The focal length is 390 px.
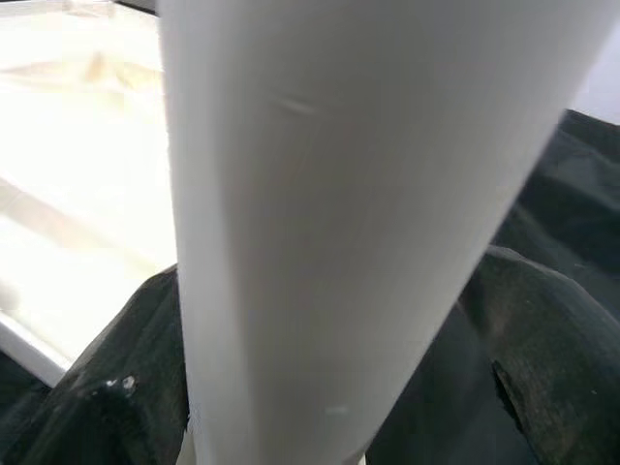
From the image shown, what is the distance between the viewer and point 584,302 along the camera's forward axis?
0.064 meters

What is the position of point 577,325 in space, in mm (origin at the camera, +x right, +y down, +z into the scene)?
(42, 16, 61)

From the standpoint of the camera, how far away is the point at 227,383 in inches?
2.56

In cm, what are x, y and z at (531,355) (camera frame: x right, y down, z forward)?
(3.8, 2.2, 6.7)

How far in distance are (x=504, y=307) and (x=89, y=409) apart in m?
0.071

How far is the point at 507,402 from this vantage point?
7.3cm

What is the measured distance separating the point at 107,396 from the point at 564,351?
2.75 inches

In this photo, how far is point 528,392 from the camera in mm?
67

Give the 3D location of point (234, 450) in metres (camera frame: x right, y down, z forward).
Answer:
(-0.013, 0.039, 0.068)

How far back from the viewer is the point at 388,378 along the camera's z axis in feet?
0.225

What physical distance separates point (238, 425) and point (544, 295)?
0.057 metres

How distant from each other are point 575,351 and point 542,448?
0.058ft

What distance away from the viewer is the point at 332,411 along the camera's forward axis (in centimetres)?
6.4

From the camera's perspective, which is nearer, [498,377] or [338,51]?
[338,51]

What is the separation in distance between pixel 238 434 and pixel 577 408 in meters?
0.053

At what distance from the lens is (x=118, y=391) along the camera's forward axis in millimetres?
57

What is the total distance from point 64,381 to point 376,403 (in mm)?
50

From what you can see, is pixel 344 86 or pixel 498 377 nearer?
pixel 344 86

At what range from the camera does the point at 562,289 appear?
0.067 metres

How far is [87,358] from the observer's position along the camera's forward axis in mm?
61
